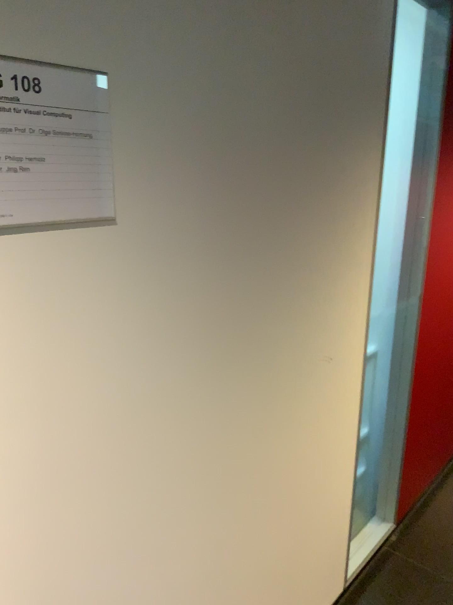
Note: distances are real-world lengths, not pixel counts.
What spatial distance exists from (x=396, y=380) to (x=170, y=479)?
52.9 inches

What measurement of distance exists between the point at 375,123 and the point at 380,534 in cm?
173

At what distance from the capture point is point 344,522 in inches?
68.7

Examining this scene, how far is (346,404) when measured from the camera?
161 cm

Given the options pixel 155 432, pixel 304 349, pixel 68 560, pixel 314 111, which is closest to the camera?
pixel 68 560

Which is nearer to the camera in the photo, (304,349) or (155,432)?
(155,432)

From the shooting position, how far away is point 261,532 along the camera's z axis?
1.33 metres

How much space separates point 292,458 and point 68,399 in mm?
786

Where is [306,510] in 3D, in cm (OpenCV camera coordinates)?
(24, 65, 151)

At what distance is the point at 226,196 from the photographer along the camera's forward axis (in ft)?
3.27

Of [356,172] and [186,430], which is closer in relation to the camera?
[186,430]

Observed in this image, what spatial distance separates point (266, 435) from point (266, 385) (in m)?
0.14

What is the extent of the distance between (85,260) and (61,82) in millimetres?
253

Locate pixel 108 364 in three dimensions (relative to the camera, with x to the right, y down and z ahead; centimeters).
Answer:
(-20, 11, 85)

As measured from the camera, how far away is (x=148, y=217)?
2.81 ft

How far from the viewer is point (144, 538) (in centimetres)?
99

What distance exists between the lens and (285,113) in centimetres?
110

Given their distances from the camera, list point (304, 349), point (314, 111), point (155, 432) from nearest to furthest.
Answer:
point (155, 432) < point (314, 111) < point (304, 349)

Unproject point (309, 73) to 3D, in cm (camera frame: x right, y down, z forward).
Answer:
(19, -51, 115)

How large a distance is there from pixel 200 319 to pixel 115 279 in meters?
0.24

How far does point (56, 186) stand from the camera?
0.71 metres

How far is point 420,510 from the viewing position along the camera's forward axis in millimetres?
2422

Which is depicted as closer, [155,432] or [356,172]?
[155,432]
